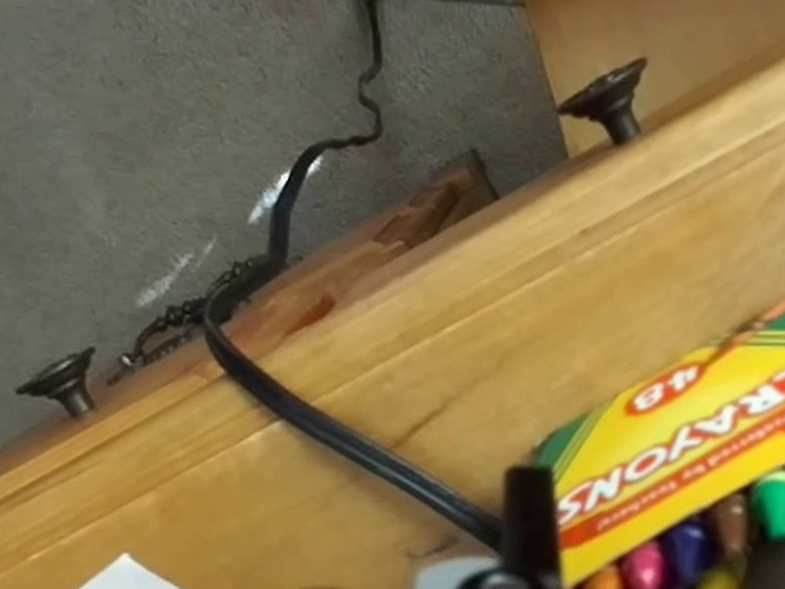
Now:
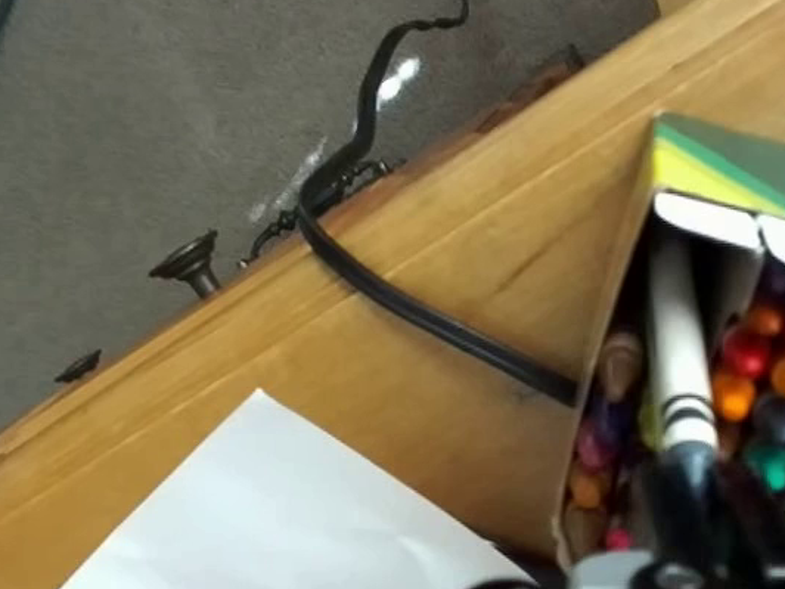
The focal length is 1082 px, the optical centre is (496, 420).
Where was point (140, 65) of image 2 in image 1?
[29, 142]
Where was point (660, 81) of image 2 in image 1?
[567, 245]
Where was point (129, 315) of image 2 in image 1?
[1, 396]
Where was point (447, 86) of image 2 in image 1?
[348, 182]
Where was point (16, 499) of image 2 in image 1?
out of view
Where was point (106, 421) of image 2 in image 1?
out of view
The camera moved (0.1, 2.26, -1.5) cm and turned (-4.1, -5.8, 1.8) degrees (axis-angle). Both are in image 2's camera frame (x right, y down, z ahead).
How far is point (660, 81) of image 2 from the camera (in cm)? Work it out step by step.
Same point in image 1: (567, 245)
Lens distortion: small
Corrected for the turn = (567, 245) rotated by (4.1, 5.8, -1.8) degrees = (673, 158)
Disparity in y = 158 − 81 = 77 px
Pixels from centre = 158 − 420 = -262 px
Depth = (focal length × move down − pixels from centre × move ahead) ÷ disparity = (1082 × 2.26 − (-262) × (-1.5)) ÷ 77 = (2445.32 − 393) ÷ 77 = 2052.32 ÷ 77 = 26.7 cm
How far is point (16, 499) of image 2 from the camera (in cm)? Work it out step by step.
Same point in image 1: out of view, so can't triangulate
Estimated depth ≈ 34.5 cm
